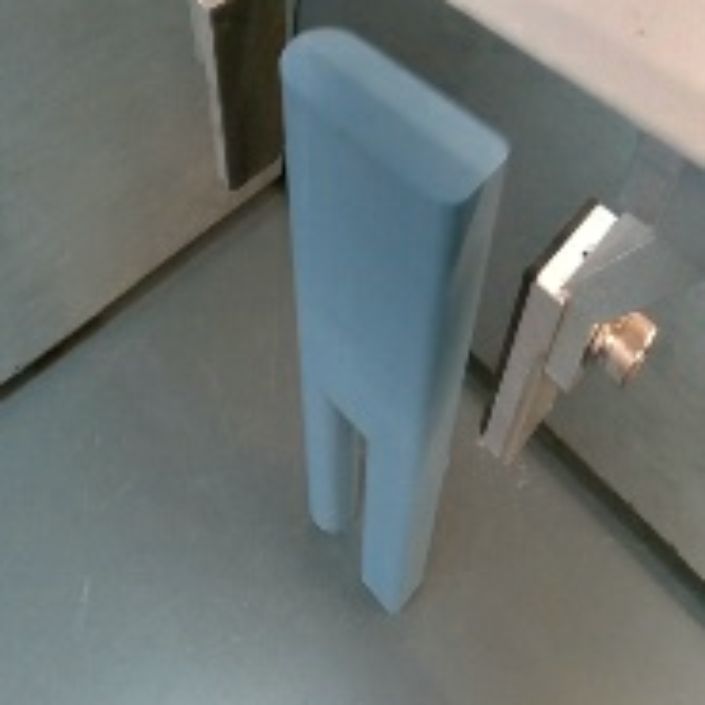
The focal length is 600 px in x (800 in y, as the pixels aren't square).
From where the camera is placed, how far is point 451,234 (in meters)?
0.114

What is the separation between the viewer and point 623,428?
24.0 cm

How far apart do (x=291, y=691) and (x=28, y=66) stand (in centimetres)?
23.4

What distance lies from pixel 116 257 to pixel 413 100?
0.687 ft

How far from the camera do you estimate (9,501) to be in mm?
244

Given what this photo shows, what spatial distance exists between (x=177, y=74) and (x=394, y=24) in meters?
0.110

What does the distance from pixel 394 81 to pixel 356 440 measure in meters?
0.103

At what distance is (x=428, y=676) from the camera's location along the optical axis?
0.214 metres

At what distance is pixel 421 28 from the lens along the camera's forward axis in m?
0.295

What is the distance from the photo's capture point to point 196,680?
0.694 ft

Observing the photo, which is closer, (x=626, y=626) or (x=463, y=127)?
(x=463, y=127)

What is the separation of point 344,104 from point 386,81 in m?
0.011

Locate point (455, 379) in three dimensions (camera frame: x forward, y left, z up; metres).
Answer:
(0.149, -0.025, -0.005)

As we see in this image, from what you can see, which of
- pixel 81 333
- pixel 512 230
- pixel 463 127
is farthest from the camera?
pixel 81 333

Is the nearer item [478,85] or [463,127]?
[463,127]

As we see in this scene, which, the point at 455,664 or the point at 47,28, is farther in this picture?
the point at 47,28

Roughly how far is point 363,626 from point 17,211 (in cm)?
20.6

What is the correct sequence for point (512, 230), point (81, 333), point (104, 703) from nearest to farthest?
point (104, 703) < point (512, 230) < point (81, 333)

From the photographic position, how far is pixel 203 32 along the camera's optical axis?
13.0 cm

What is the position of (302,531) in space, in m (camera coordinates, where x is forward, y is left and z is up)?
(0.241, 0.020, -0.055)

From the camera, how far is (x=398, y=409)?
0.154 meters

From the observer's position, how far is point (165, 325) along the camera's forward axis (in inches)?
11.49

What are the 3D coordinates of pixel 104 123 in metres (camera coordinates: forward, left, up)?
(0.285, 0.119, 0.082)
